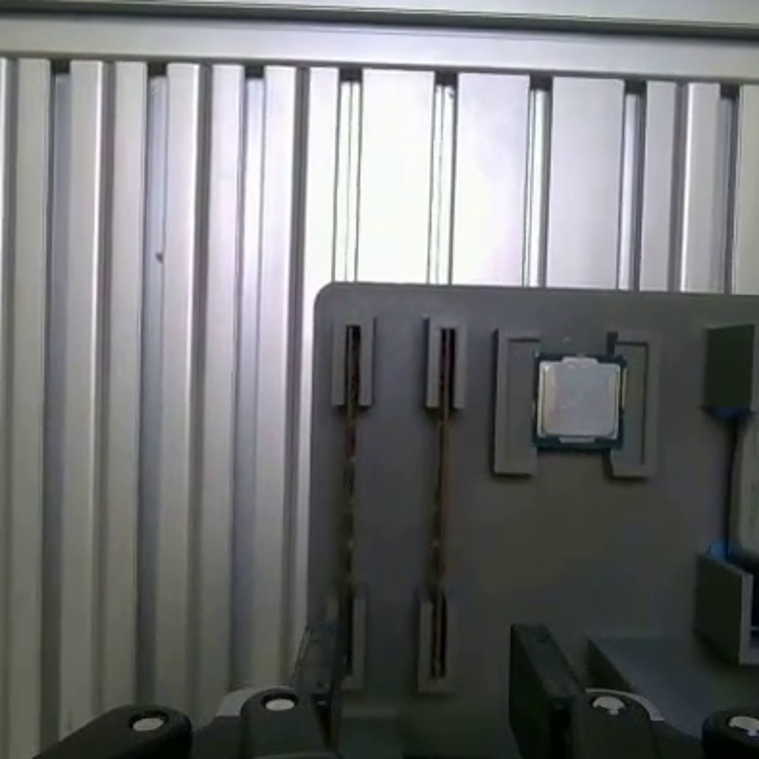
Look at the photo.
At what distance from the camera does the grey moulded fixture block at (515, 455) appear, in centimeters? 30.3
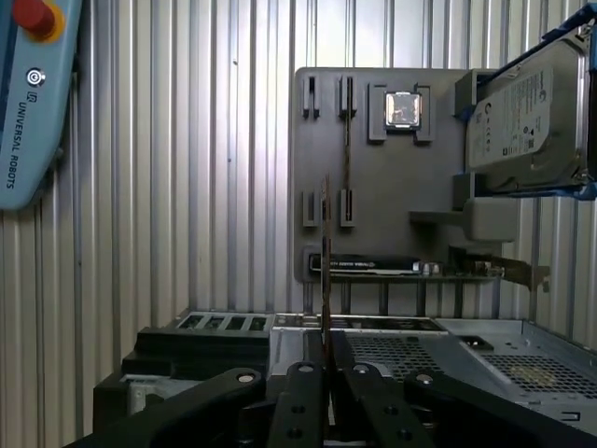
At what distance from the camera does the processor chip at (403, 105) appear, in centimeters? 35.4
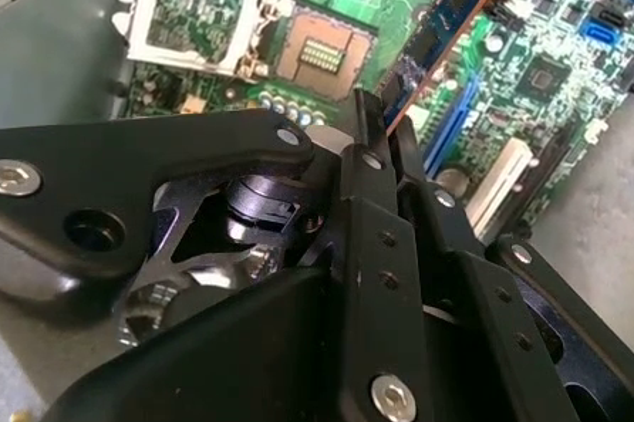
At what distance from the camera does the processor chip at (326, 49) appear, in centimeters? 28.1
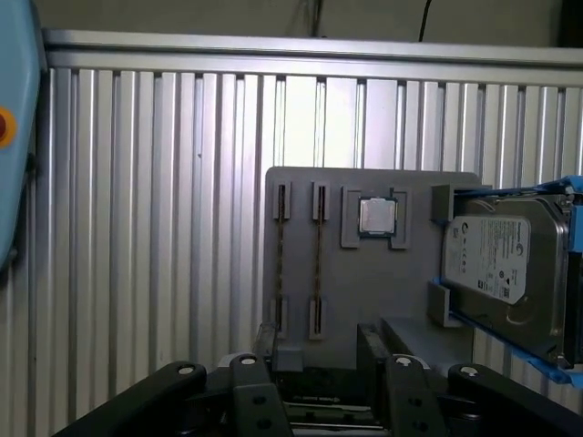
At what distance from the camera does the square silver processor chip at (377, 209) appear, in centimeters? 33.4
